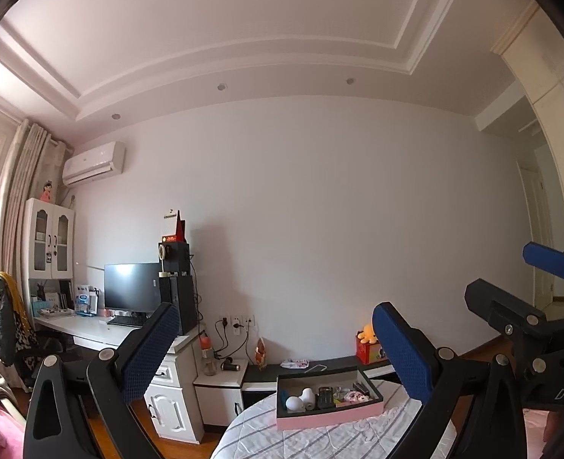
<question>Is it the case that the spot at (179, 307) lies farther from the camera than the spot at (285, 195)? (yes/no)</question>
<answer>No.</answer>
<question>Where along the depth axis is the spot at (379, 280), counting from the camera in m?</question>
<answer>1.59 m.</answer>
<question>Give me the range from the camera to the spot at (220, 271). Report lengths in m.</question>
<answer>1.58 m.</answer>
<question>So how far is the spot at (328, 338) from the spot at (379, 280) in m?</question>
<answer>0.56 m.</answer>
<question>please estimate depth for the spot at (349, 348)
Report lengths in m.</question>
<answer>1.50 m.</answer>
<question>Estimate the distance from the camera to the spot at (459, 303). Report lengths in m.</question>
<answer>1.55 m.</answer>
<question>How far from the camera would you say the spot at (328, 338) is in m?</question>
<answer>1.51 m.</answer>
